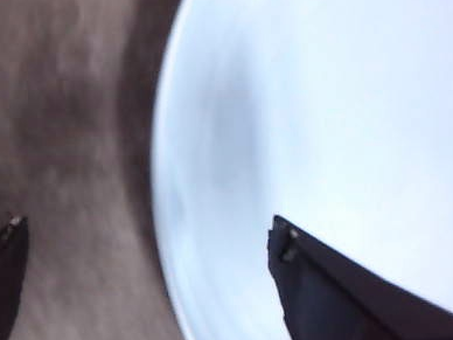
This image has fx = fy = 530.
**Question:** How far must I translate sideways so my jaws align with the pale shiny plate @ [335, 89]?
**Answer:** Looks like 5.8 centimetres to the right.

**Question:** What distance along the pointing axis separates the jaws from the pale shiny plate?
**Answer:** 5.8 centimetres in the pointing direction.

